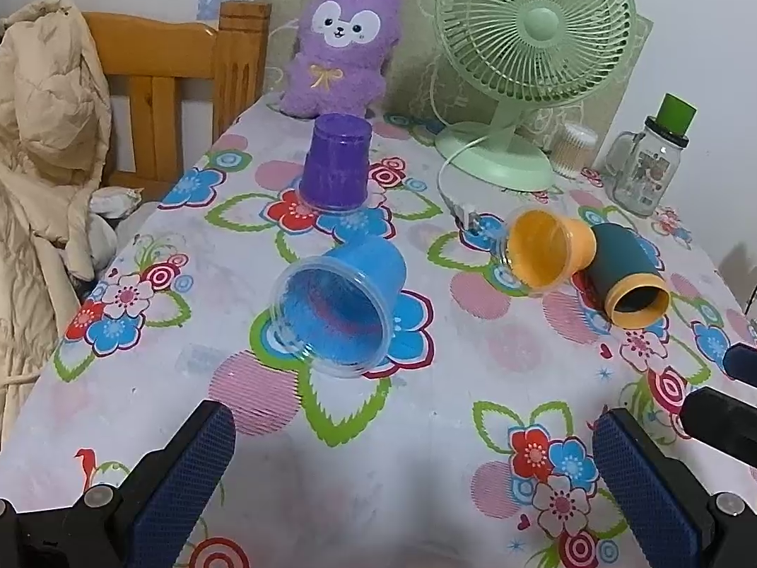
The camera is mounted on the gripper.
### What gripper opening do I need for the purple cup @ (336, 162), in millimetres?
59 millimetres

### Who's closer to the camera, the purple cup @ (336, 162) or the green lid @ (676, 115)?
The purple cup

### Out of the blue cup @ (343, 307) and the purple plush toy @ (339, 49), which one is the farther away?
The purple plush toy

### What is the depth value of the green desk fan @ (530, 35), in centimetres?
37.5 centimetres

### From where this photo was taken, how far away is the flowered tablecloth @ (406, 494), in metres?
0.220 metres

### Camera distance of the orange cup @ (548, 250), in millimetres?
377 millimetres

